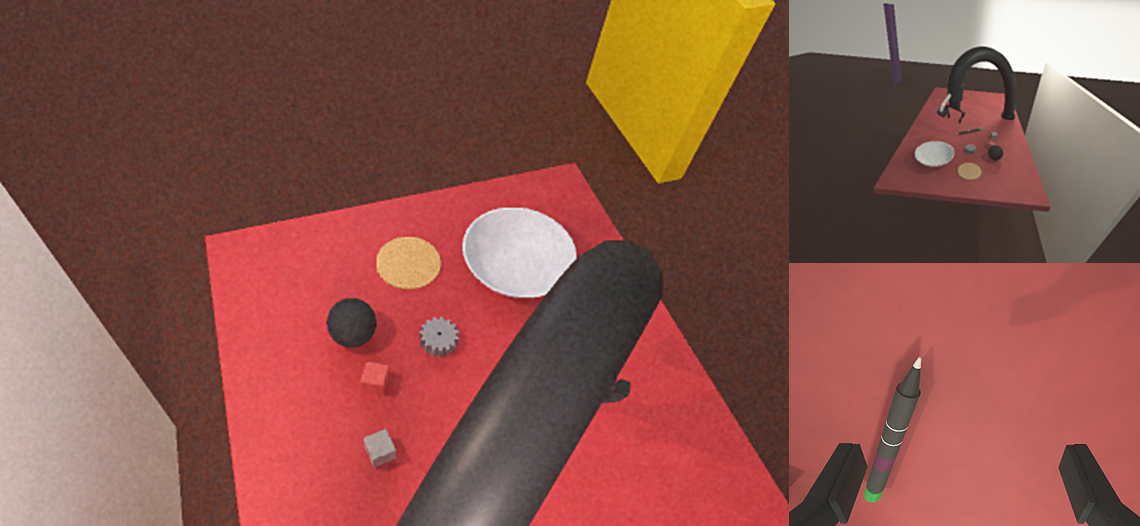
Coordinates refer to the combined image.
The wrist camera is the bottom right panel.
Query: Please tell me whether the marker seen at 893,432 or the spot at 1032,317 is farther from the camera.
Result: The marker seen at 893,432
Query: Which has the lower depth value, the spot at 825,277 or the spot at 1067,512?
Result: The spot at 825,277
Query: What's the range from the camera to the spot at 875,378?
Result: 16.4 cm
